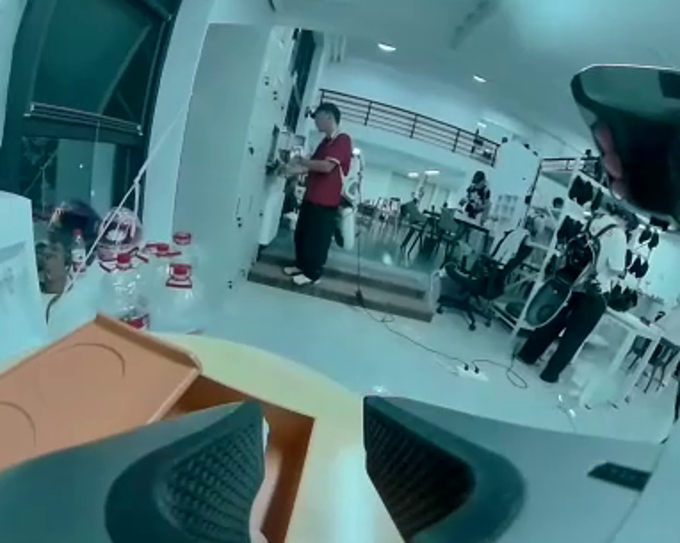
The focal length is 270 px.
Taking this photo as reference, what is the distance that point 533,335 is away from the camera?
83.72 inches

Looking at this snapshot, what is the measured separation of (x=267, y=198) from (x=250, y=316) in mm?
1101

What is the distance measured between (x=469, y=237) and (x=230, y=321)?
3103 mm

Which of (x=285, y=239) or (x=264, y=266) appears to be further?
(x=285, y=239)

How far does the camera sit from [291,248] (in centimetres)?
282.7

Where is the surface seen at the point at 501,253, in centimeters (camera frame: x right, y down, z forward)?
(169.4, -18.5, 265.4)

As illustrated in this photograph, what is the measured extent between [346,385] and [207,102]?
182.5cm

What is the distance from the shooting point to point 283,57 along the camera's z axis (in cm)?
158.1

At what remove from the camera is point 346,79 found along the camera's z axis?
467.3 centimetres

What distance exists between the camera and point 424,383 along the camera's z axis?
1603mm

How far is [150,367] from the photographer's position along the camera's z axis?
0.641 ft

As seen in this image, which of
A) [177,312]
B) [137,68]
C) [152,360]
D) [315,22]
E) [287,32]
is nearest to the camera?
[152,360]

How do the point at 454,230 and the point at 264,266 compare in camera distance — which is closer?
the point at 264,266

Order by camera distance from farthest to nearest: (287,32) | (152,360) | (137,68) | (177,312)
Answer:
1. (287,32)
2. (137,68)
3. (177,312)
4. (152,360)

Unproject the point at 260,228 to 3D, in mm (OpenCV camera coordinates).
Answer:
(-706, -388, 2318)

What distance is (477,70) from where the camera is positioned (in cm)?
251.8

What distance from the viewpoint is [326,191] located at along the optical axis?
2.051 m

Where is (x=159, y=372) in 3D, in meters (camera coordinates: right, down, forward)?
(-0.156, 0.090, 0.195)

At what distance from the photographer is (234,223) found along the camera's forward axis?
156.1 cm

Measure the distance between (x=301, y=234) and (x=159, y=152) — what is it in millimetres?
1243

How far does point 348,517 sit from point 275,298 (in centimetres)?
200.7

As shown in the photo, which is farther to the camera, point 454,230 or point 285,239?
point 454,230

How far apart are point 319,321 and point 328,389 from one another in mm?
1657
